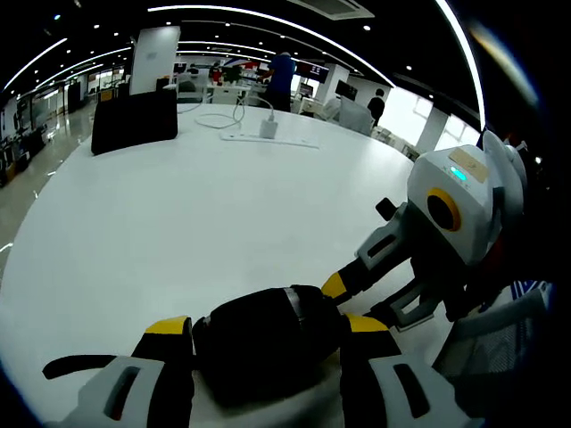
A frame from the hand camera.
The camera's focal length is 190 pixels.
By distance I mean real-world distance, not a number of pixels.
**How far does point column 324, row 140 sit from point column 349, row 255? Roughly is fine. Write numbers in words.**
Fifty-seven centimetres

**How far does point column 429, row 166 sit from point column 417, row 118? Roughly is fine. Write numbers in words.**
Six hundred eleven centimetres

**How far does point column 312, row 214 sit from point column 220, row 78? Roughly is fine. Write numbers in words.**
Three hundred sixty-three centimetres

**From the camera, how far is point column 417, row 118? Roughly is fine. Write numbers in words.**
Three hundred sixty-two centimetres

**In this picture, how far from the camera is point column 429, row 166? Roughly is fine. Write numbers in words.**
Seven centimetres

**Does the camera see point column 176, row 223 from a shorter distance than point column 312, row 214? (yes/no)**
Yes

